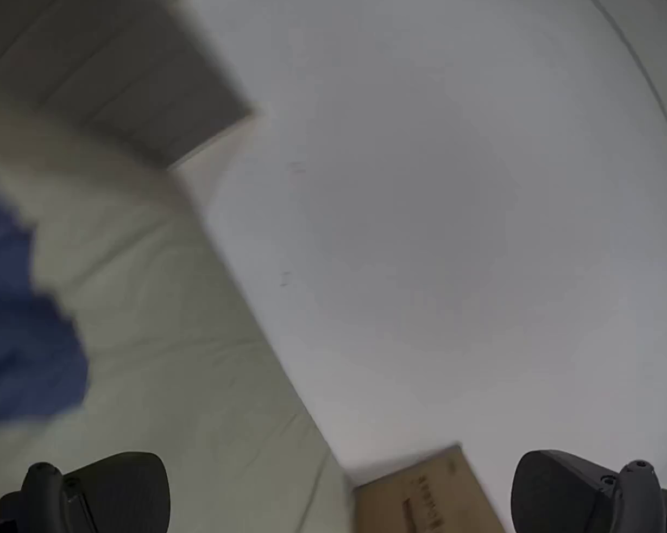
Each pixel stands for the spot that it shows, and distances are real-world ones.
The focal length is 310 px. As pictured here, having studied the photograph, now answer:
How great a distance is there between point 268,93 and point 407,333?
1.035 m

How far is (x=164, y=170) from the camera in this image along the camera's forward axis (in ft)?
2.692

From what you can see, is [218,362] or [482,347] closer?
[218,362]

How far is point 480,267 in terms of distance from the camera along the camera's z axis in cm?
106.4

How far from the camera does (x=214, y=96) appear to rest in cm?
78.1

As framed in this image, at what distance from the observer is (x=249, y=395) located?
0.748 metres

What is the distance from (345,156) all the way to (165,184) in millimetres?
602

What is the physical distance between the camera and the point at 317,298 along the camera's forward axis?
1.067m

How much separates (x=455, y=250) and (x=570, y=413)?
996mm

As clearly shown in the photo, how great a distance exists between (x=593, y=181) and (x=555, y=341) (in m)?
0.765

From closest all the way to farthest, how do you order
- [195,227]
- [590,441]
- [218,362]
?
[218,362], [195,227], [590,441]

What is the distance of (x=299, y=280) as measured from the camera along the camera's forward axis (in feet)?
3.500

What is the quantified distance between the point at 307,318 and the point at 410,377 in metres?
0.439

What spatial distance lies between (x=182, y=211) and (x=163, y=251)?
24.8 cm

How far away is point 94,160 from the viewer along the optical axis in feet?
1.566

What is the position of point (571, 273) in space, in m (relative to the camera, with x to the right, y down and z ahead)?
(1.004, -0.007, 1.063)

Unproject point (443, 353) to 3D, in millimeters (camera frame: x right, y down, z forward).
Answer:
(410, 314, 1067)

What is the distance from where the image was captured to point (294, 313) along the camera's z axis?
1.067 metres

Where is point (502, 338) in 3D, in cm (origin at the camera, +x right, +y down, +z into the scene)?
(66.1, 26.6, 106.4)

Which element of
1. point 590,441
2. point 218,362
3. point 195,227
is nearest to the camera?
point 218,362

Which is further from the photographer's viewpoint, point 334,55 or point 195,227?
point 334,55

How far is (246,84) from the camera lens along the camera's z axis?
1055 millimetres
